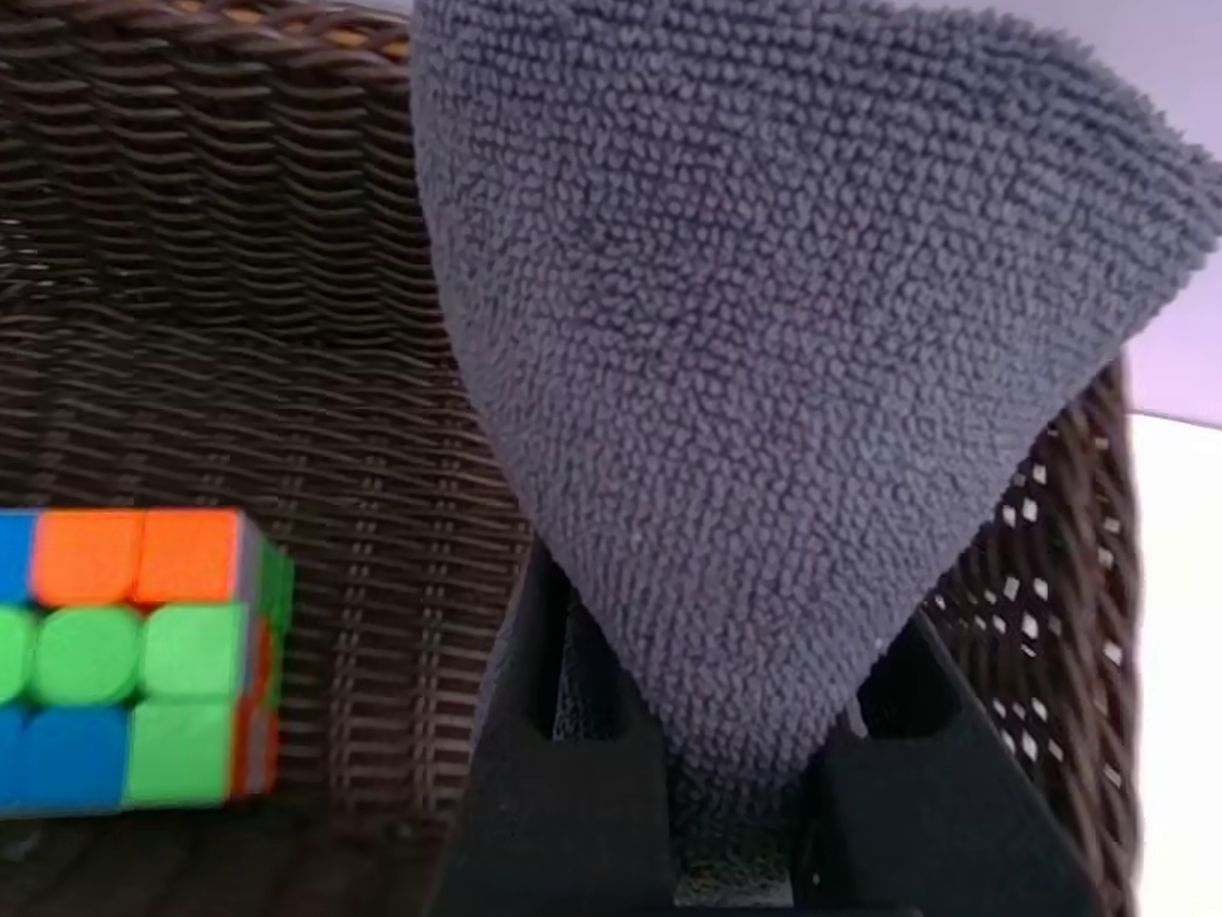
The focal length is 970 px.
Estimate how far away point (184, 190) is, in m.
0.230
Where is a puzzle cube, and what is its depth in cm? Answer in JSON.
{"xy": [110, 614], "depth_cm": 18.1}
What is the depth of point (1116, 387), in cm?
19.6
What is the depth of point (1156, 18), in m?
0.177
